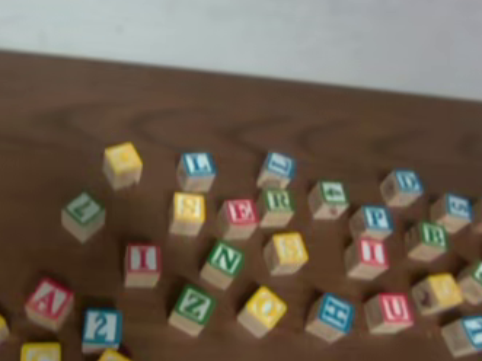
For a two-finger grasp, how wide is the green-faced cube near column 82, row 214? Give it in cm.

3.7 cm

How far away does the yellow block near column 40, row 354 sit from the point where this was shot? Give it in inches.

14.5 in

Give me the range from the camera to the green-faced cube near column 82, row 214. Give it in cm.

43.6 cm

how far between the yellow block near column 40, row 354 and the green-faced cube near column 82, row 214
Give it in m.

0.132 m

